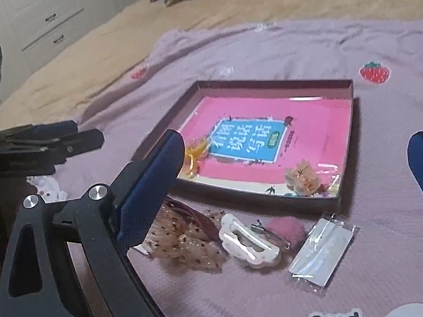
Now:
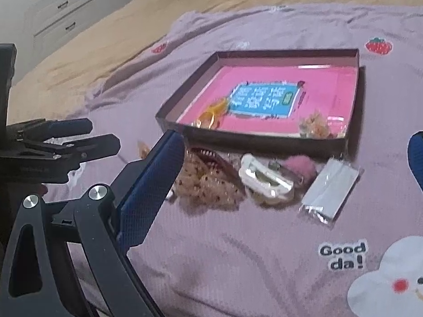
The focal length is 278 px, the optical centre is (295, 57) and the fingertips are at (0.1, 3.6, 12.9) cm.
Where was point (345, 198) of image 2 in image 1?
[337, 263]
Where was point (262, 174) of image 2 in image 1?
[245, 237]
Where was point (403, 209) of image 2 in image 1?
[401, 275]
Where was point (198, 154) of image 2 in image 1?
[175, 209]
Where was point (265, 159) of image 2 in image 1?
[249, 217]
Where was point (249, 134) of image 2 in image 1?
[230, 188]
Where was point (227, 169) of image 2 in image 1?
[208, 227]
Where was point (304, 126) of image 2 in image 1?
[291, 178]
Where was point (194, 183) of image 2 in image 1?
[172, 243]
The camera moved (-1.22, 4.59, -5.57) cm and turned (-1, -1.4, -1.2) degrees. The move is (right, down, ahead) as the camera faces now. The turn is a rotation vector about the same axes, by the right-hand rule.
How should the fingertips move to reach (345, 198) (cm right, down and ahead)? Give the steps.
In image 1: (337, 263)
Lens distortion: too large to triangulate
Estimated depth ≈ 27.8 cm
Right of the camera ≈ 5.5 cm
Down from the camera ≈ 15.7 cm
Offset = (right, down, depth) − fingertips = (5.5, 15.7, 27.8) − (0.1, 3.6, 12.9) = (5.4, 12.1, 14.9) cm
Is that point where the fingertips would close? no
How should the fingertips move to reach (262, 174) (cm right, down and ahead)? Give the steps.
In image 1: (245, 237)
Lens distortion: too large to triangulate
Estimated depth ≈ 29.9 cm
Right of the camera ≈ -3.9 cm
Down from the camera ≈ 13.6 cm
Offset = (right, down, depth) − fingertips = (-3.9, 13.6, 29.9) − (0.1, 3.6, 12.9) = (-4.0, 10.0, 17.0) cm
Is that point where the fingertips would close? no
